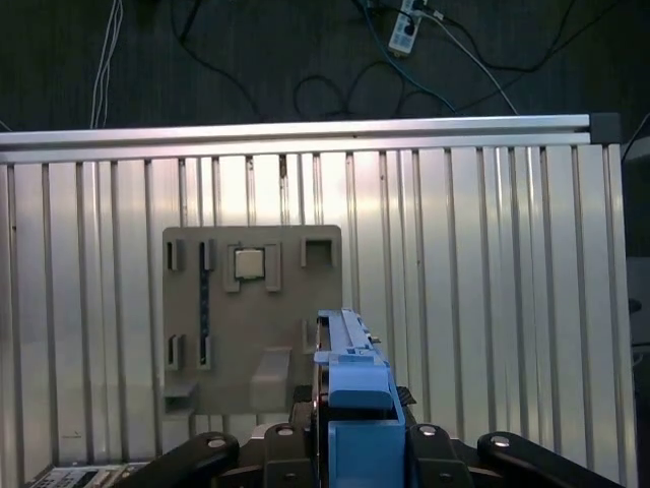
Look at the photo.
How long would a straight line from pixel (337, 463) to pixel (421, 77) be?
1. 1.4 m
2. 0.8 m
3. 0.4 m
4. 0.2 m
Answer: 1
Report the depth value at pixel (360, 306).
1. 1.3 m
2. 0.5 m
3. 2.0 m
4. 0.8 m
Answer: 2
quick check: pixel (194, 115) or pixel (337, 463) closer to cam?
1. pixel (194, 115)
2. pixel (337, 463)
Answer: 2
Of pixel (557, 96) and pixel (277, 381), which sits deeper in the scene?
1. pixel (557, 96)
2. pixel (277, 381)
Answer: 1
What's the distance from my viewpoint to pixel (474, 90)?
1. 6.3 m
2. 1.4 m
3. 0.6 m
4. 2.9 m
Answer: 2
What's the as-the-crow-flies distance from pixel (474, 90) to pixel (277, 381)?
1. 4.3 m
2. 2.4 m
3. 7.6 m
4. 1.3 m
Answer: 4
